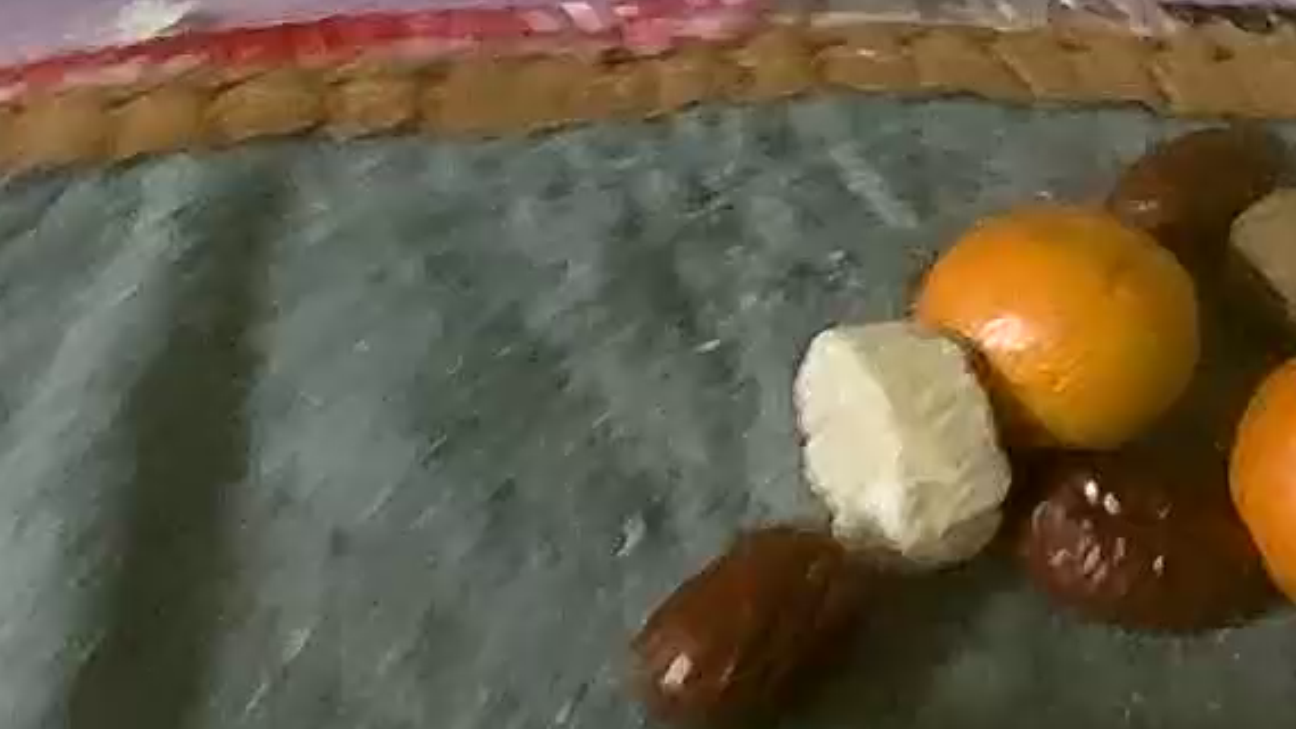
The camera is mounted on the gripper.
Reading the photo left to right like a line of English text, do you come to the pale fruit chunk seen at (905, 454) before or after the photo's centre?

after

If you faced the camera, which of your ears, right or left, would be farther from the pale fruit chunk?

right

